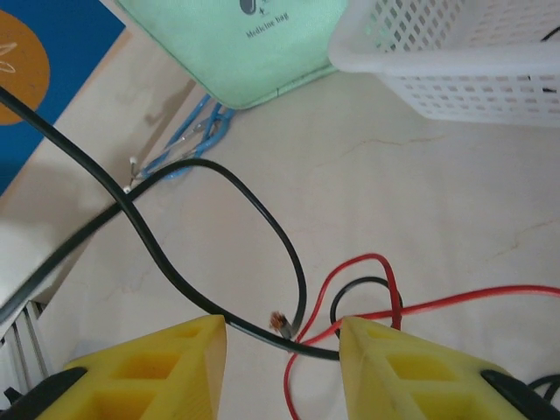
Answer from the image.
Please report the distance between the lens and point (195, 213).
[A] 0.211 m
[B] 0.888 m
[C] 0.433 m
[C] 0.433 m
Now determine: point (349, 28) or point (265, 234), which is farther from the camera?
[A] point (265, 234)
[B] point (349, 28)
[A] point (265, 234)
Which is at less depth: point (189, 153) or point (296, 401)?
[A] point (296, 401)
[B] point (189, 153)
[A] point (296, 401)
Where along the depth axis is point (466, 192), counting from the camera?
[A] 0.351 m
[B] 0.249 m
[C] 0.176 m
[D] 0.495 m
[B] 0.249 m
what is distance of point (71, 194) to the camera
[A] 1.316 m
[B] 0.273 m
[C] 0.599 m
[D] 2.891 m
[C] 0.599 m
Estimate how far point (71, 194) lies from point (189, 153) in the physical scene.
[A] 0.263 m
[B] 0.031 m
[C] 0.129 m
[D] 0.063 m
[A] 0.263 m
